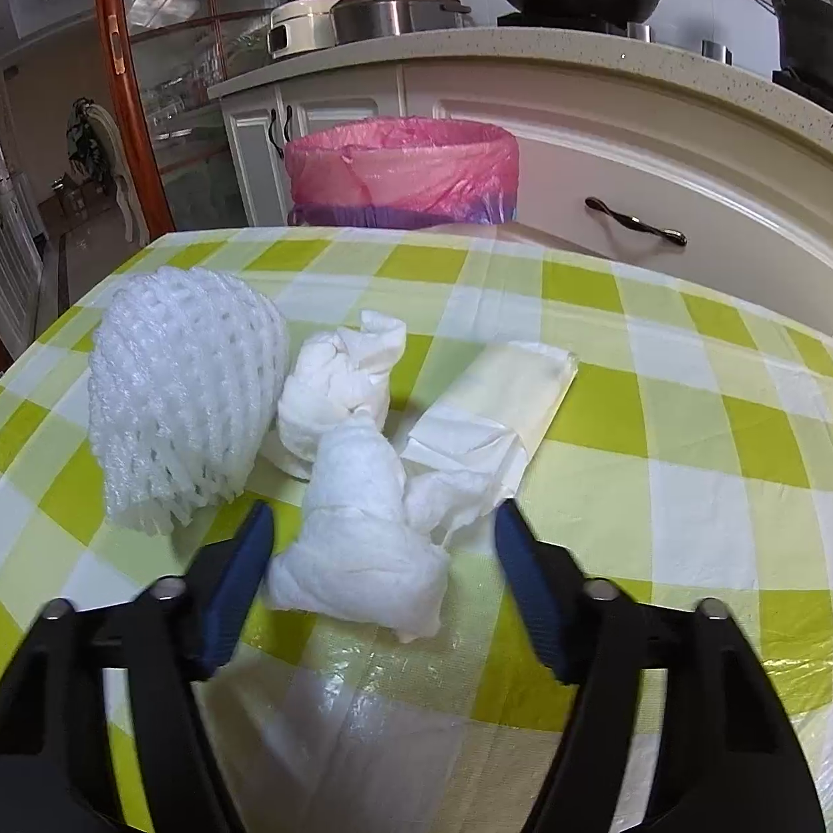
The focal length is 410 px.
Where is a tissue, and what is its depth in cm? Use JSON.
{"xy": [342, 370], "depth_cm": 14.5}
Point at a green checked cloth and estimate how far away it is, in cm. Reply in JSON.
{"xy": [723, 451], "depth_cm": 14.7}
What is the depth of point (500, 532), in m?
0.110
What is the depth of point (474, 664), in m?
0.107
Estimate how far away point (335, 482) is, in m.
0.102
